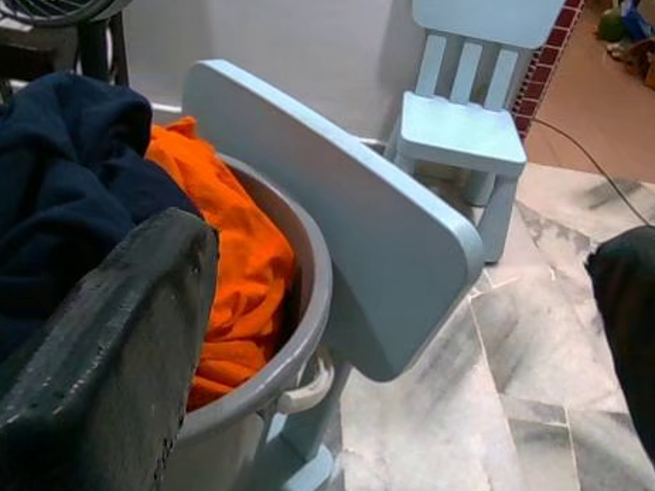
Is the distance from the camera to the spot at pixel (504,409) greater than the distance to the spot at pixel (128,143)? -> yes
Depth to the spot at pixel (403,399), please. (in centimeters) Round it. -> 112
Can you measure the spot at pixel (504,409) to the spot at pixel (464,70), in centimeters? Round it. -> 85
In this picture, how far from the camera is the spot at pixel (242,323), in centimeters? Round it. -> 45
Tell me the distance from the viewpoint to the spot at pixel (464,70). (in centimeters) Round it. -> 147
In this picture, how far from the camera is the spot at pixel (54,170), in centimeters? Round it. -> 34
